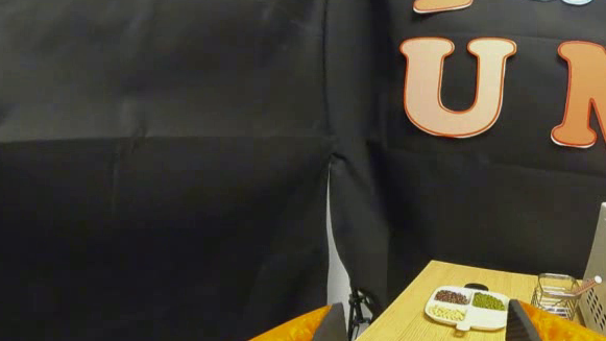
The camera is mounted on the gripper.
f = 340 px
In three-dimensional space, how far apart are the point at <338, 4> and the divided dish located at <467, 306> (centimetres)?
I get 108.4 centimetres.
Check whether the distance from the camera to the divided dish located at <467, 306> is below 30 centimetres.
No.
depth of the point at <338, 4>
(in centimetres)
102.1 centimetres from the camera.
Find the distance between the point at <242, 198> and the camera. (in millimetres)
The point at <242, 198> sits about 760 millimetres away.
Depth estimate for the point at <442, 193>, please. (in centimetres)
Around 87.3 centimetres.
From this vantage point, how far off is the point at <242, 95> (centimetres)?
75.8 centimetres.
